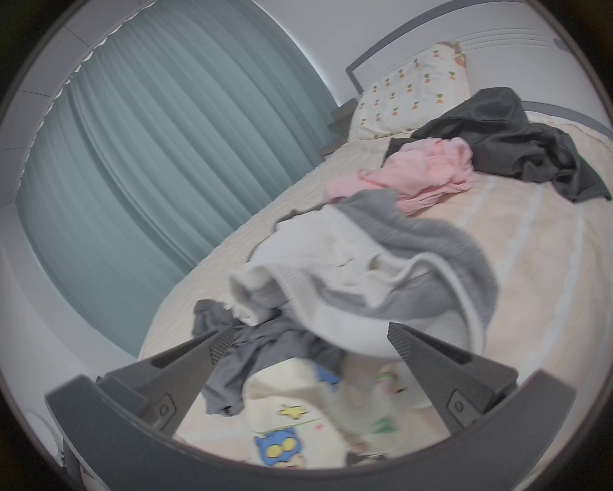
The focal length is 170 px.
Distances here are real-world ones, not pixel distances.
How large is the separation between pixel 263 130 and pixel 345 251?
1210 mm

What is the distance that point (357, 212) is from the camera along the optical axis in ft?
0.569

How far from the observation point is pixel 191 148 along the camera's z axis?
867mm

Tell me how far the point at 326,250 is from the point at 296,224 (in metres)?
0.056

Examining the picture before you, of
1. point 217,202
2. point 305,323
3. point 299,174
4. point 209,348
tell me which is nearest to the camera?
point 209,348

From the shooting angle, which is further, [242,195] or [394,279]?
[242,195]

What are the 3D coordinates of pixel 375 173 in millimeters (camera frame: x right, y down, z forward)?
(97, -99, 207)

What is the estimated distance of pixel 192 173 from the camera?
92.6 centimetres

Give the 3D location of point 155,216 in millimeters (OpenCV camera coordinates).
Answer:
(-1073, -206, 911)

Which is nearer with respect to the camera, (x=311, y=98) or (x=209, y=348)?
(x=209, y=348)

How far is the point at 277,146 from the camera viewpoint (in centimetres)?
107.7

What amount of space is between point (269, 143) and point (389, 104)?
81.5 centimetres

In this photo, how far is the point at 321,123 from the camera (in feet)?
3.882

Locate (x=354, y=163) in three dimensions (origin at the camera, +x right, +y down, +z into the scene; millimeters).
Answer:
(178, -300, 556)

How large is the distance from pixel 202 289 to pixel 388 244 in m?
0.642

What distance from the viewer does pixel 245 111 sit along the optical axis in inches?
35.53

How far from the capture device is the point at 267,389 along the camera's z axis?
0.098 metres

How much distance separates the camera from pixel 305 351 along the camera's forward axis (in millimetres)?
130

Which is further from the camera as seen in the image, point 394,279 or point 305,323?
point 305,323

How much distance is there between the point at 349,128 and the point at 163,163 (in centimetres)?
135.7

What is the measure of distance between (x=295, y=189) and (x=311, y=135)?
76.1 cm

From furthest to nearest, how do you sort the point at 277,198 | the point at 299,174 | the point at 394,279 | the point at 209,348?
the point at 299,174
the point at 277,198
the point at 394,279
the point at 209,348

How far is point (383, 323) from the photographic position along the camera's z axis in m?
0.109
